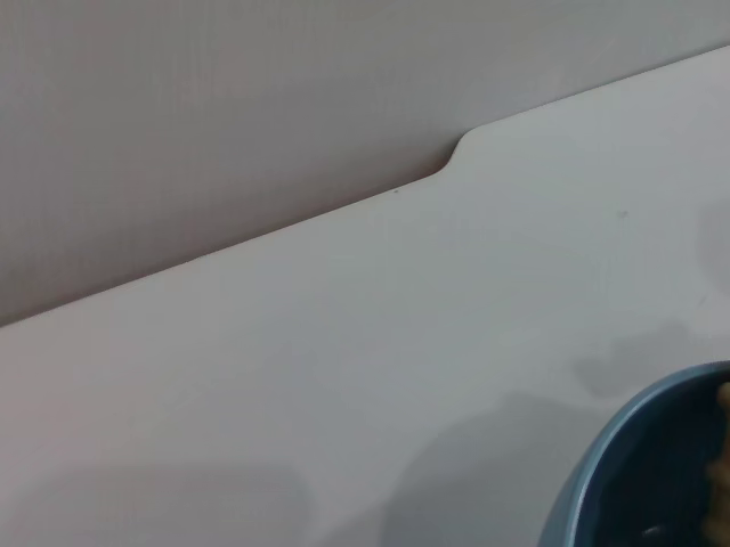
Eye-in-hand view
In this image, is the surface at column 100, row 121 over 10 cm away from the camera? Yes or no?
Yes
Farther one, the surface at column 135, row 207 or the surface at column 439, row 75?
The surface at column 439, row 75
Camera distance of the surface at column 436, row 512?
~27.6 cm
So how far away from us is the surface at column 325, row 479 in this picture?
~27.6 cm
the depth at the surface at column 632, row 51?
~50.5 cm
please estimate depth for the surface at column 426, row 222
~38.4 cm
